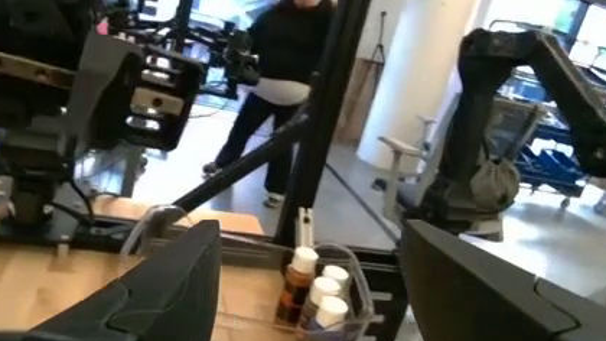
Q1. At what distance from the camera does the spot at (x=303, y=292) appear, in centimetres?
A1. 56.2 cm

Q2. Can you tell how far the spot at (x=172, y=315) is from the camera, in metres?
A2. 0.068 m

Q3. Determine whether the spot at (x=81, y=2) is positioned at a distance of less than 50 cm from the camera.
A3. yes

